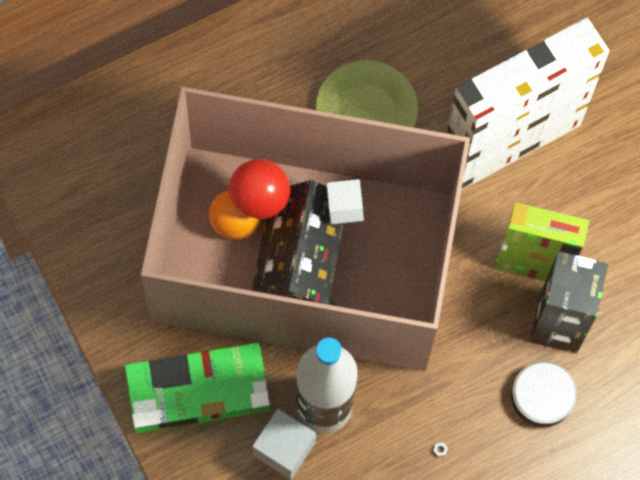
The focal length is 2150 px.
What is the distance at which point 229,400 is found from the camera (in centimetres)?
285.4

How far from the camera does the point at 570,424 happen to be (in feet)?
9.48

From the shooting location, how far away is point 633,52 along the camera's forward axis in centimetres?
305.4

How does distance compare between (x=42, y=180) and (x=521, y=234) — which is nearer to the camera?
(x=521, y=234)

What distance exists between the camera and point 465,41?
305.5cm

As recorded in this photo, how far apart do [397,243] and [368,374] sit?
19.0 cm

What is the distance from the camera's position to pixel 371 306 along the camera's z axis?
9.617 ft

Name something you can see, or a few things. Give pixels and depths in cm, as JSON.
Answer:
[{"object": "plate", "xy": [369, 94], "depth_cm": 302.3}, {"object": "cube", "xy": [284, 444], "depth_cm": 281.3}]

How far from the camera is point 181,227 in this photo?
9.711 feet

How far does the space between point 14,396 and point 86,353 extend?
817mm

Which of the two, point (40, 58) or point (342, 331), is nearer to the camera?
point (342, 331)

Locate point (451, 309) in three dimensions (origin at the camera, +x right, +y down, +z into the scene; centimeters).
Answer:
(18.0, 9.5, 293.5)

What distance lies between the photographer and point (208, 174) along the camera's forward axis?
2984 mm

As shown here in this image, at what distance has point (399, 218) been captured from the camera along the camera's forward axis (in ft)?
9.74

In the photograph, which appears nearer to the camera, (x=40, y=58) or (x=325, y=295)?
(x=325, y=295)

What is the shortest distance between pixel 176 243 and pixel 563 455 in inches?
23.65

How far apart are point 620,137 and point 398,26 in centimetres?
35.2

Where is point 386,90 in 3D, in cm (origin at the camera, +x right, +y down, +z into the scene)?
(9.4, -21.1, 302.4)
